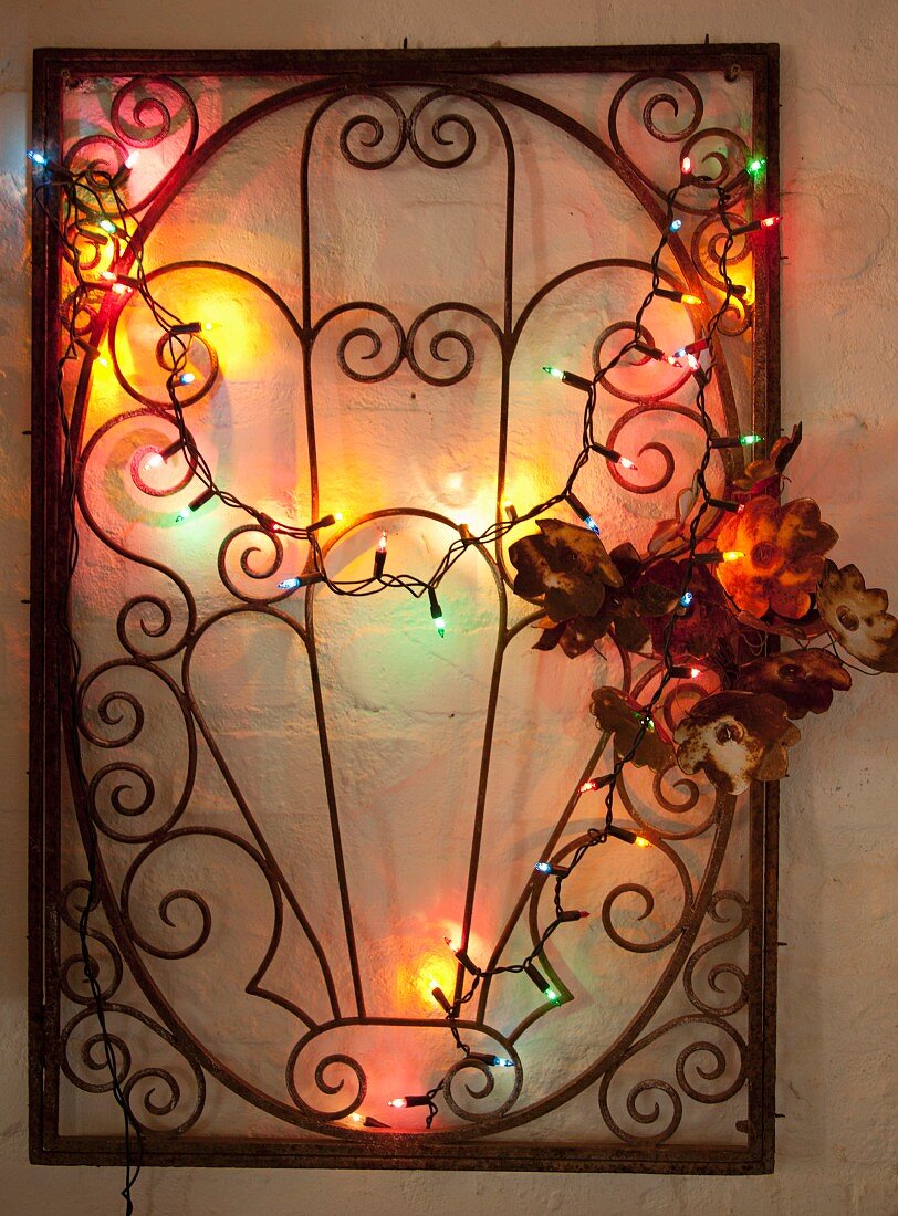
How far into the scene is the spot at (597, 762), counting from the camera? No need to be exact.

approx. 118 centimetres

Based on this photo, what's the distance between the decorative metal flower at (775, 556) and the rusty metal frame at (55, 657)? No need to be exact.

approx. 56 centimetres

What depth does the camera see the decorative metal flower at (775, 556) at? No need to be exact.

approx. 109 centimetres

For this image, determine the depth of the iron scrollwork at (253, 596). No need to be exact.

approx. 118 centimetres

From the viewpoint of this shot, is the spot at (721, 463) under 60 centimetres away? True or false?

false

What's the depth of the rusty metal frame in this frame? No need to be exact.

approx. 118 centimetres

